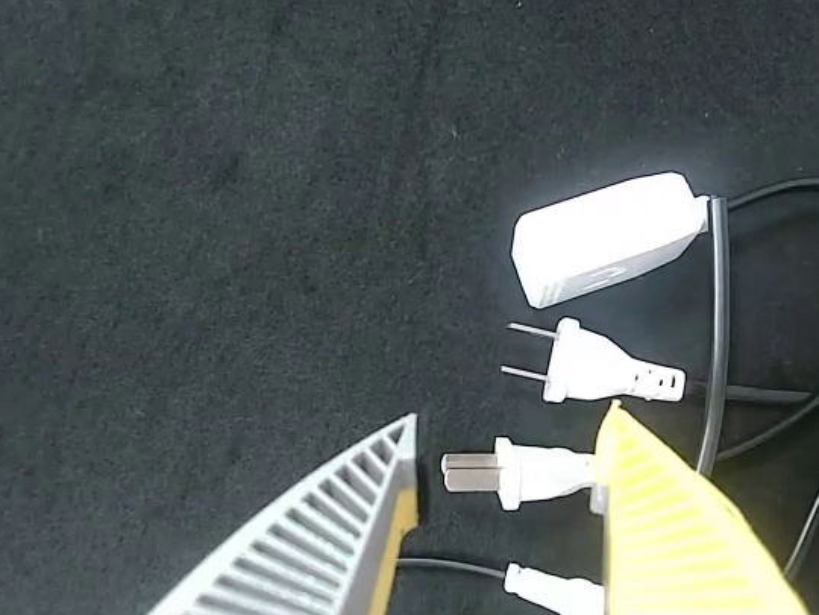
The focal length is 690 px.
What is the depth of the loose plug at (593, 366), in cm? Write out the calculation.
Real size: about 1.9 cm
Edge pixels: (593, 333), (593, 400)
Size in pixels = 400 - 333 = 67 px
Depth = focal length * real size / size in pixels = 690 * 1.9 / 67 = 19.6 cm
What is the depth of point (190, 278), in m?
0.21
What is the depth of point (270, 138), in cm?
22.2
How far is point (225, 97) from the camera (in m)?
0.23
